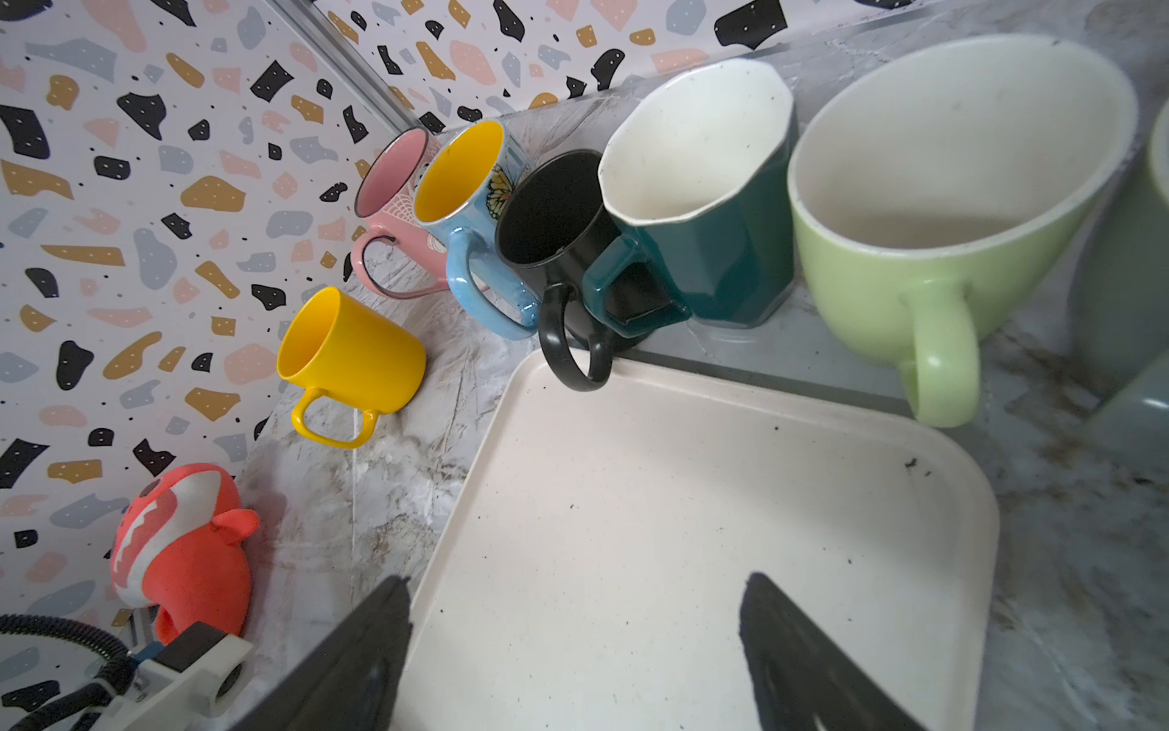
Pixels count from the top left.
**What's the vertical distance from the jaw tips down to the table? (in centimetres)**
approx. 14cm

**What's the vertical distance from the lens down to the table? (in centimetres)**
approx. 23cm

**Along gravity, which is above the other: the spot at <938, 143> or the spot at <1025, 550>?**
the spot at <938, 143>

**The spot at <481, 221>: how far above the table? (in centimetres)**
approx. 10cm

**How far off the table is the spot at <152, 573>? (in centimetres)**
approx. 7cm

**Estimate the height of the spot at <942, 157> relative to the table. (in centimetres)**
approx. 7cm

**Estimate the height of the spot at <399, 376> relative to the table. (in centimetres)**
approx. 3cm

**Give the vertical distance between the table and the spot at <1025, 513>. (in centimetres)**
approx. 0cm

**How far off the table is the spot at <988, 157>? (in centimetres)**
approx. 7cm

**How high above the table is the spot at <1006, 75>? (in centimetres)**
approx. 10cm

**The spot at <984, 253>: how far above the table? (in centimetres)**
approx. 10cm

